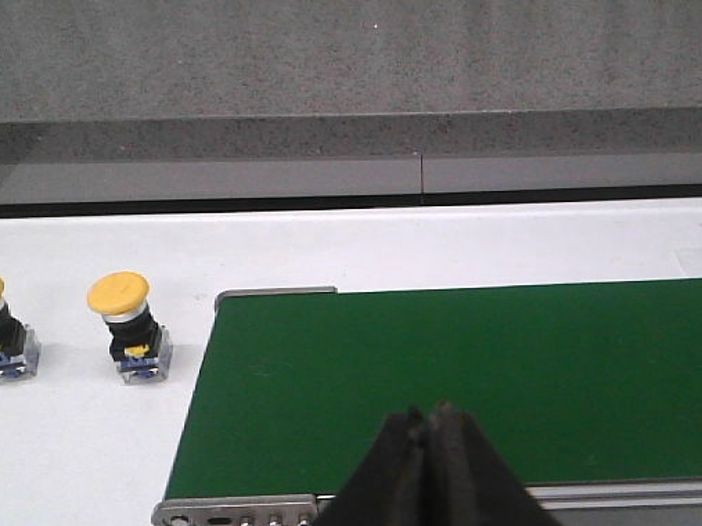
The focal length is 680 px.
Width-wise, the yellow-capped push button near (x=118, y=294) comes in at 3.8 centimetres.
